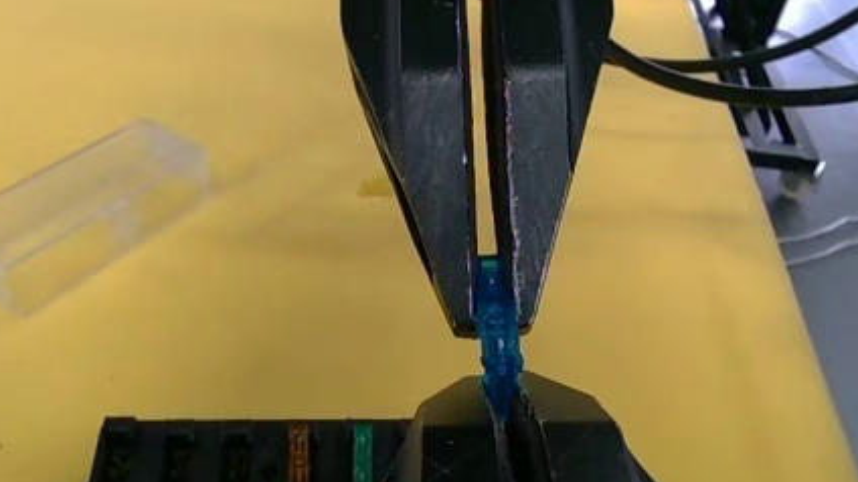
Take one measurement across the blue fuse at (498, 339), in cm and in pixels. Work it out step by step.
True size: about 1.8 cm
Edge pixels: (489, 255), (508, 416)
Size in pixels = sqrt((508 - 489)^2 + (416 - 255)^2) = 162 px
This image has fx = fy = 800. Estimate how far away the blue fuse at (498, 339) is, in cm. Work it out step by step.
Distance = focal length * true size / size in pixels = 800 * 1.8 / 162 = 8.9 cm
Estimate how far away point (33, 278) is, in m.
0.272
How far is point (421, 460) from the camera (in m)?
0.072
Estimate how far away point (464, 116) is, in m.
0.088
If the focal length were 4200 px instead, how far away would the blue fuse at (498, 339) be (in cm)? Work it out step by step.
Distance = focal length * true size / size in pixels = 4200 * 1.8 / 162 = 46.7 cm
